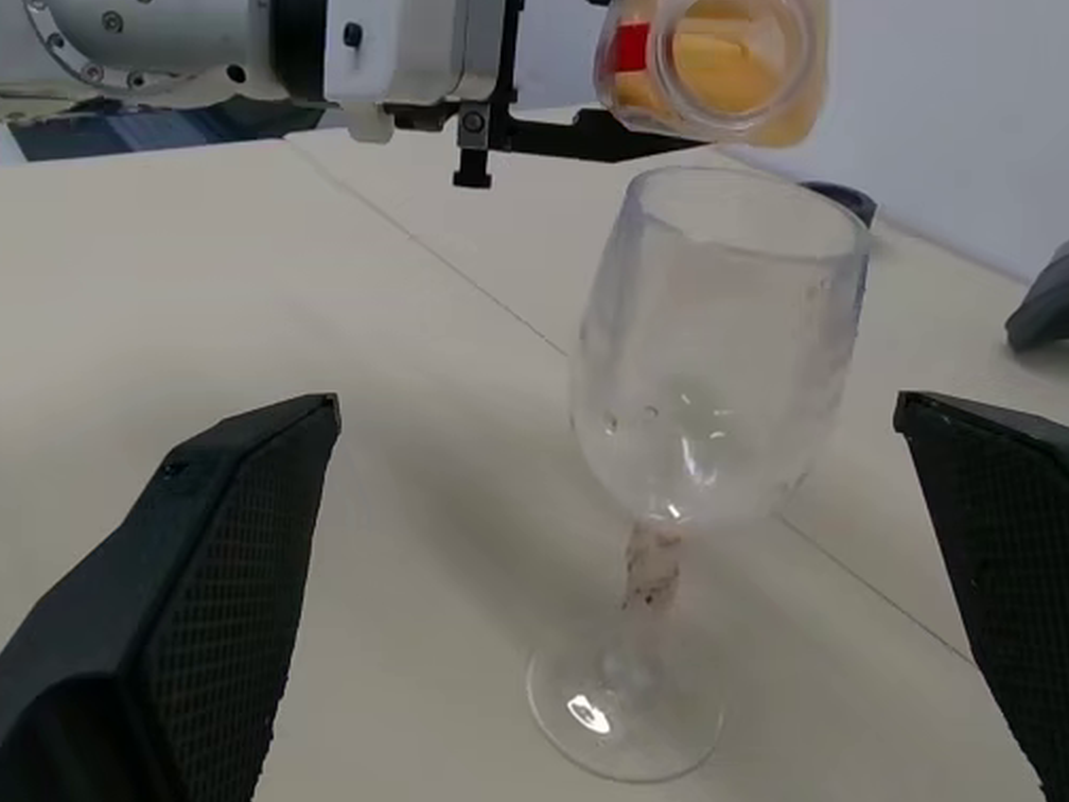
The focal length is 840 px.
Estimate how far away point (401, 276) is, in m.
0.525
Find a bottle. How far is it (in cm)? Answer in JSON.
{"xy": [711, 54], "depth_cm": 19.7}
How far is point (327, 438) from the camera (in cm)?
9.9
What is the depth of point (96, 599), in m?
0.062
